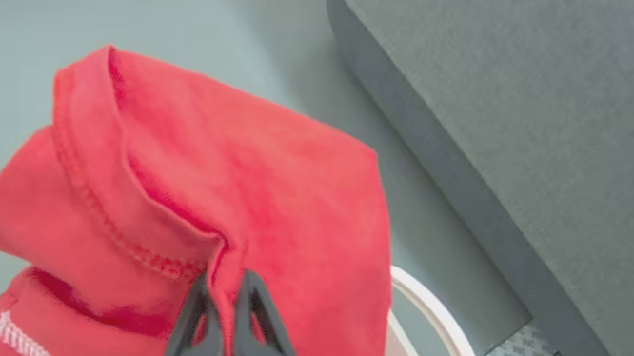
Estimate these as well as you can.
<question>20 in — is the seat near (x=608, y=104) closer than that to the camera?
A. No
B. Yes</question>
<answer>B</answer>
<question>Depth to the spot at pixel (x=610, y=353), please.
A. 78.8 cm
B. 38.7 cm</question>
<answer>B</answer>
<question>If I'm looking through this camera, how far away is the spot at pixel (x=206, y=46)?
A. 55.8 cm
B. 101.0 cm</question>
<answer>A</answer>
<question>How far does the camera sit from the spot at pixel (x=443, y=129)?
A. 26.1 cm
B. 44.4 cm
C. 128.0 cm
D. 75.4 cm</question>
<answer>B</answer>
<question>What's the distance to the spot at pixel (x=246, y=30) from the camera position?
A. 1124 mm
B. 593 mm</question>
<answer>B</answer>
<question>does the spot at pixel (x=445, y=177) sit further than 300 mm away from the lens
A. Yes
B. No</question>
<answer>A</answer>
